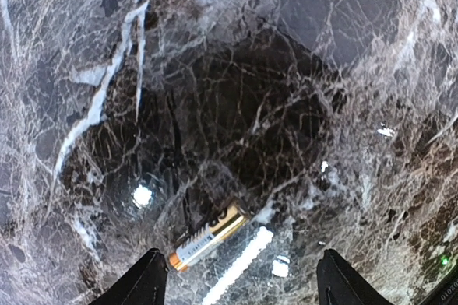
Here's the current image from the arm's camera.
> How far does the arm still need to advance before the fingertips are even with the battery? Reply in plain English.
The gripper's remaining advance to be level with the battery is 9 mm.
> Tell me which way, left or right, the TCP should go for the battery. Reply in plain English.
Horizontally, the battery is offset from the gripper to the left.
